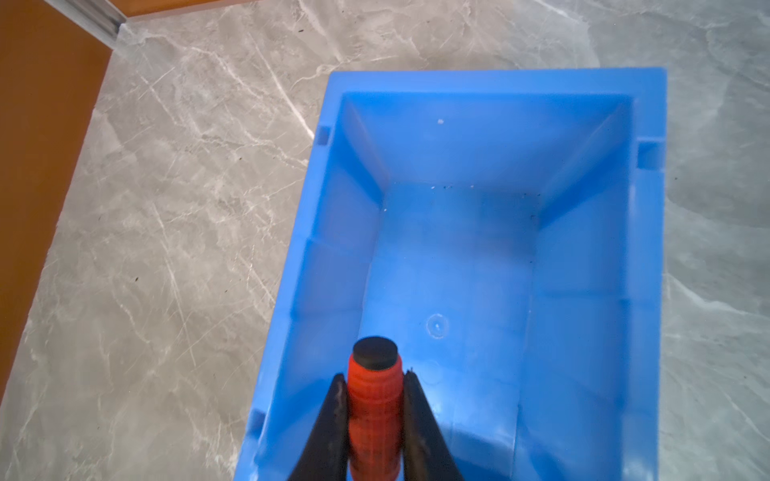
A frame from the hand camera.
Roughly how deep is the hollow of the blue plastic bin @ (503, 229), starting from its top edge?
~10.8 cm
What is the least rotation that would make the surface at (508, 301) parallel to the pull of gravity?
~89 deg
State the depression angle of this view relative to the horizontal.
~73 deg
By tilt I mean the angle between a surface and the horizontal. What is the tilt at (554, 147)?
~89 deg
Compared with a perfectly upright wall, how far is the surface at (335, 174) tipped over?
~3 deg
